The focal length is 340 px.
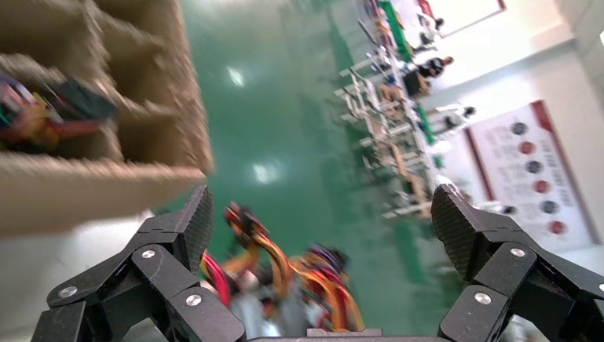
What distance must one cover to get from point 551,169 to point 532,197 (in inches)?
28.44

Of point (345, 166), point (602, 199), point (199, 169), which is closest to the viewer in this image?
point (199, 169)

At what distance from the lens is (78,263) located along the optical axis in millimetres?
492

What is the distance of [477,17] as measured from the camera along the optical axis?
26.524ft

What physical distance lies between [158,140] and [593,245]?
9.393 meters

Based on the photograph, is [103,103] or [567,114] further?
[567,114]

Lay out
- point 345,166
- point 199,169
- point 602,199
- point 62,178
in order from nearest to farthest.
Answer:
point 62,178, point 199,169, point 345,166, point 602,199

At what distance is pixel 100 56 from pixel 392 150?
4339 millimetres

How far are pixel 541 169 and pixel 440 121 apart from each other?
2.715 m

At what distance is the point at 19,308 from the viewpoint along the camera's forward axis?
16.45 inches

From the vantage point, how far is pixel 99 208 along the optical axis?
1.201 ft

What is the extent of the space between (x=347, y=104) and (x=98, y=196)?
438.3 centimetres

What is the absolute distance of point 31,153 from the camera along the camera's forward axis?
0.312 m

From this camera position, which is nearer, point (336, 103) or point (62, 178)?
point (62, 178)

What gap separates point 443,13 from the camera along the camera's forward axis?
329.87 inches

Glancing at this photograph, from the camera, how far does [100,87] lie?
338 mm

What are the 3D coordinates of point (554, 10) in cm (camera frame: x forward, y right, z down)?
(750.5, 551.4, -350.4)

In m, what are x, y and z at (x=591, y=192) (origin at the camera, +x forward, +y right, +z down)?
(7.213, 6.102, 0.456)

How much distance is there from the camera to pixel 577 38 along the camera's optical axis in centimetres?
714.7

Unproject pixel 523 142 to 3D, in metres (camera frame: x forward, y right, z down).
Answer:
(7.771, 5.024, -0.650)

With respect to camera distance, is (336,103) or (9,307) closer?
(9,307)

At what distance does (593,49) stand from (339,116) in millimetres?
6016

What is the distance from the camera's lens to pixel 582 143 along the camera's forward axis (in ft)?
23.974
